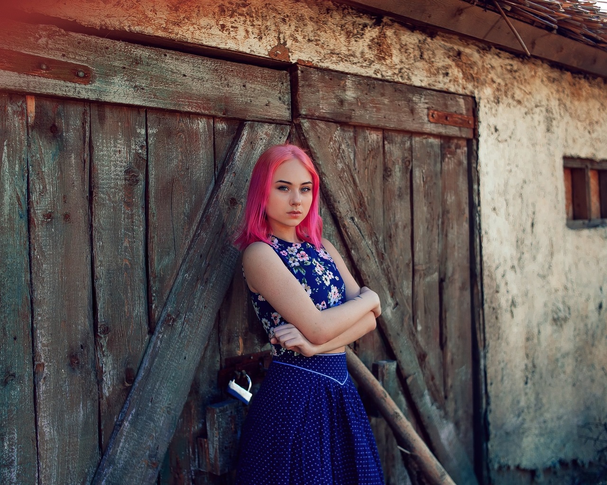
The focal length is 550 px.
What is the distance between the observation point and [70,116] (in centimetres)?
198

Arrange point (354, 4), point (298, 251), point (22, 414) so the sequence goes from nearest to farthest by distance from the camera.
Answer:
point (22, 414) → point (298, 251) → point (354, 4)

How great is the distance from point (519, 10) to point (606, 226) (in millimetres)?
2007

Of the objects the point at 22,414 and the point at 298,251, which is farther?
the point at 298,251

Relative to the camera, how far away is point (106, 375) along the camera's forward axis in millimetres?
2082

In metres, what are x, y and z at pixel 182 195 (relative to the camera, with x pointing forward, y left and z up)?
(2.29, 0.51, 0.20)

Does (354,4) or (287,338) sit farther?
(354,4)

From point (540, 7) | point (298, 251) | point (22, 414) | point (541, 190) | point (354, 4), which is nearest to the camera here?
point (22, 414)

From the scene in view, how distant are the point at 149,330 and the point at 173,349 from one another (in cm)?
13

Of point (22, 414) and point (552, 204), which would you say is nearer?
point (22, 414)

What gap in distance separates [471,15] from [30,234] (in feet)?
8.46

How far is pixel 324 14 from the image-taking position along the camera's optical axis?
107 inches

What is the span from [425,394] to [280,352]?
52.7 inches

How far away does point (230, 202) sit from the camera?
2395 millimetres

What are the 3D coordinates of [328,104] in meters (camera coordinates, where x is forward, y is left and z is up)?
(2.72, -0.13, 0.69)

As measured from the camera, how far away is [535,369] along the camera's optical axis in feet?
12.4

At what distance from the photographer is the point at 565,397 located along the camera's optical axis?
403 cm

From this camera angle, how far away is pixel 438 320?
3312 mm

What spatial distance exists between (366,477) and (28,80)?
6.31ft

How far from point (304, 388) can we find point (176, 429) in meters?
0.59

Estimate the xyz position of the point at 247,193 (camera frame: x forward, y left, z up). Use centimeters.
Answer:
(238, 24, 22)

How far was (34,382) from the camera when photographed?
6.26 feet

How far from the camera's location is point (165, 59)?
2.20 meters
